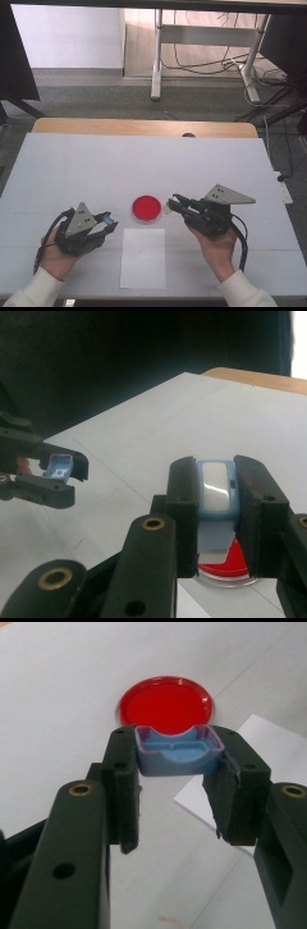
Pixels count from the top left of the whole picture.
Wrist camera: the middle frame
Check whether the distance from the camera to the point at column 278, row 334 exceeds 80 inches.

No

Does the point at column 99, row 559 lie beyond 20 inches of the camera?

No

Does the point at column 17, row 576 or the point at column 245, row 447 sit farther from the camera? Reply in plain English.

That would be the point at column 245, row 447.

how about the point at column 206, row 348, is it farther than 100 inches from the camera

No

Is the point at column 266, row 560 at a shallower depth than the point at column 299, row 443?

Yes

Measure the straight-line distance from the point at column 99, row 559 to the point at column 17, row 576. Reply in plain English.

It comes to 3.2 inches.

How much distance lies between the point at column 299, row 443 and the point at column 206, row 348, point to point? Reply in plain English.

Roughly 48.0 inches in a straight line.

